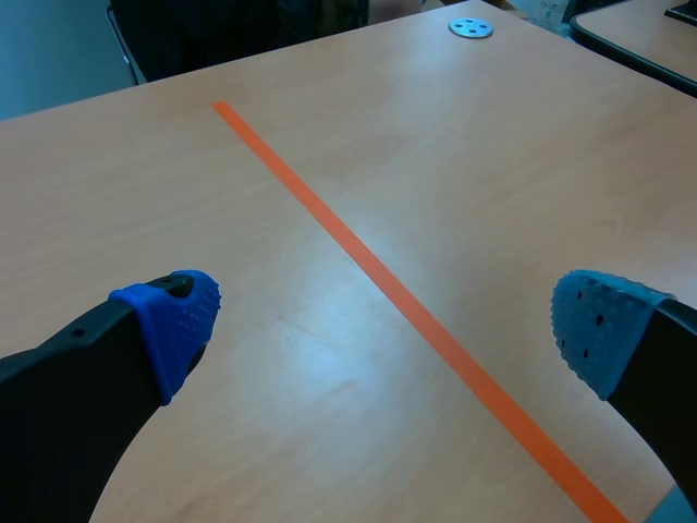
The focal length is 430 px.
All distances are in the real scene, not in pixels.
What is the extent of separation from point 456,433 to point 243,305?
0.621 ft

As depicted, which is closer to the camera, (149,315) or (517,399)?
(149,315)

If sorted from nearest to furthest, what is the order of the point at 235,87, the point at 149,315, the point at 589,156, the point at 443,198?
the point at 149,315 < the point at 443,198 < the point at 589,156 < the point at 235,87

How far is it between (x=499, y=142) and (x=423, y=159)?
3.88 inches

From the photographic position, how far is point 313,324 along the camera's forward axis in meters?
0.342

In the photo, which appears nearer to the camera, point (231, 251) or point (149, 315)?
point (149, 315)

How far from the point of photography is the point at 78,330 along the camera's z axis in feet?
0.252

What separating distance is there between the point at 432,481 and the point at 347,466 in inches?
2.19

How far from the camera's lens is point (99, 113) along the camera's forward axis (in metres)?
0.502

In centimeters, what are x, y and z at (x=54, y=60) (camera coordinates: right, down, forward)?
(-59.7, -42.1, 85.2)

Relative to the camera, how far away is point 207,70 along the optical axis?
569 mm

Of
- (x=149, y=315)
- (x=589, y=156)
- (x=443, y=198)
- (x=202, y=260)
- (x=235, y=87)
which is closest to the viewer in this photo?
(x=149, y=315)

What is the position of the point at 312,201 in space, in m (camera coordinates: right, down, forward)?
(-0.040, -0.068, 0.425)

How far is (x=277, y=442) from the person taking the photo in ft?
0.939

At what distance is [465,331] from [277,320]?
0.494ft

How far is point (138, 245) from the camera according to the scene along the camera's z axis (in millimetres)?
384

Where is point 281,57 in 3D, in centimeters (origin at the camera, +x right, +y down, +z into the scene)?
(-9.8, -29.6, 59.3)

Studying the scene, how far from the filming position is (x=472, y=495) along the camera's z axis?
0.270m

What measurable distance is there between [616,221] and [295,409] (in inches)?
14.06

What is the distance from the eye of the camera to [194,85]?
0.544 meters

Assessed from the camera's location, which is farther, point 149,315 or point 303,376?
point 303,376

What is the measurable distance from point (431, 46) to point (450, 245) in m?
0.385

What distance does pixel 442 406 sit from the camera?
30.5 centimetres
